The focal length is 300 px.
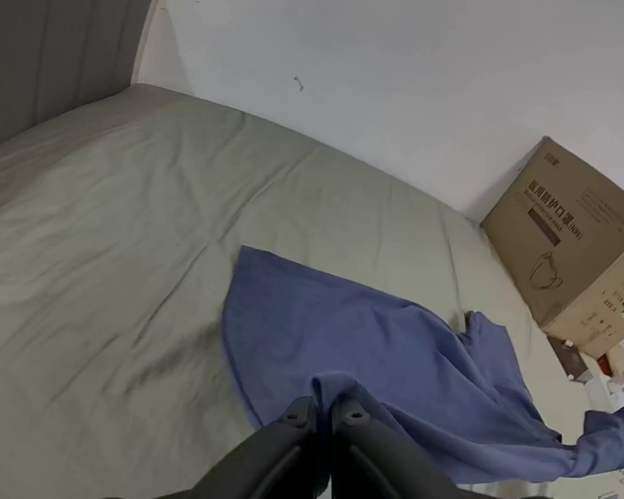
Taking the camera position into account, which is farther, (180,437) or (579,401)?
(579,401)

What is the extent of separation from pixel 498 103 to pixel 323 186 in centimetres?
77.3

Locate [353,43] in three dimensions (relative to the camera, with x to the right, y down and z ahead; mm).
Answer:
(130, -681, 857)

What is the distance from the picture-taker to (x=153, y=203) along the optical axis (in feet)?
1.523

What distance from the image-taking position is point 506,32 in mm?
746

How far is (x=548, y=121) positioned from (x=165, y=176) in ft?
4.342

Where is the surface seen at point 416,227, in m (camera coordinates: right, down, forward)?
(0.294, -0.065, 0.827)

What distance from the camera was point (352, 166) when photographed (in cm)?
98.8

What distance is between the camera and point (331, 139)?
106.7 cm

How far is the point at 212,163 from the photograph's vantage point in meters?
0.635

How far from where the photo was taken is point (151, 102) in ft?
2.627

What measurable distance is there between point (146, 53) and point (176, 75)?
156 mm

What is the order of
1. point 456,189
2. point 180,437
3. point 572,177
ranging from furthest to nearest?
point 456,189
point 572,177
point 180,437

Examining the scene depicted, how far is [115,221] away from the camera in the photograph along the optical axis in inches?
15.83

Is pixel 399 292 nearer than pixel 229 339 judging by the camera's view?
No

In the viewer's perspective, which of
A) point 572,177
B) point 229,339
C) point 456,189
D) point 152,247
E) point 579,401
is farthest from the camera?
point 456,189

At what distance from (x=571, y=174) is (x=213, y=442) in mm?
1225

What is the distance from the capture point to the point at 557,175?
0.860 meters

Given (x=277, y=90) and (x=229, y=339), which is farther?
(x=277, y=90)

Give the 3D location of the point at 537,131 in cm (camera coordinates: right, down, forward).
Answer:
(88.8, -49.2, 94.3)

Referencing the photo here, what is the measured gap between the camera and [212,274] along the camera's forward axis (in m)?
0.406

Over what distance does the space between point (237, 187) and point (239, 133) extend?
0.317 m

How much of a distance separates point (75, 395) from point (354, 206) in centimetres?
68.0
